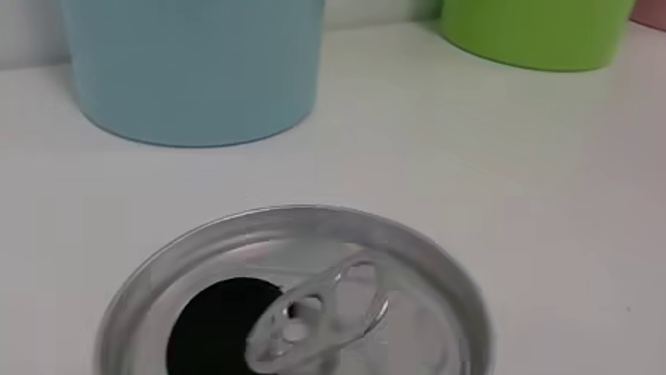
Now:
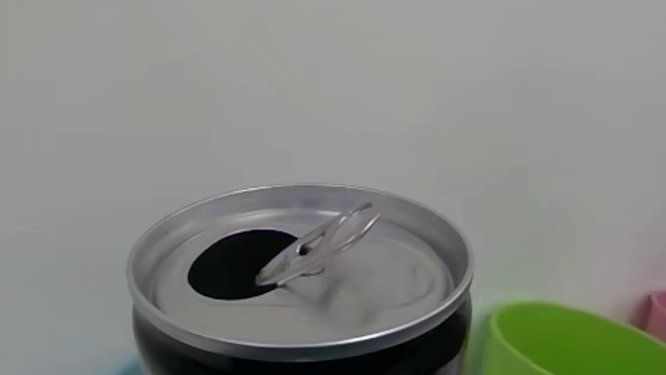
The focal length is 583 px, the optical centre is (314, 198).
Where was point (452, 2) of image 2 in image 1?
out of view
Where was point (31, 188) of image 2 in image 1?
out of view
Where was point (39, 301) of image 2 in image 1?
out of view
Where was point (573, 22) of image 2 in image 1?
out of view
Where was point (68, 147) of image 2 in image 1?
out of view
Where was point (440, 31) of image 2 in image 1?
out of view
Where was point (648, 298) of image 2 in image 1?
out of view
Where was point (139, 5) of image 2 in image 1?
out of view
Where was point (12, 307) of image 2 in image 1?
out of view
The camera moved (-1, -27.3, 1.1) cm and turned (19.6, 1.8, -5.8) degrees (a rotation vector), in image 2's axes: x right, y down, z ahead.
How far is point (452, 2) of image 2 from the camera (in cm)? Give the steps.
Same point in image 1: out of view, so can't triangulate
Depth ≈ 40.8 cm
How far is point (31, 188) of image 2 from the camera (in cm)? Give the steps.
Same point in image 1: out of view, so can't triangulate
Depth ≈ 31.9 cm
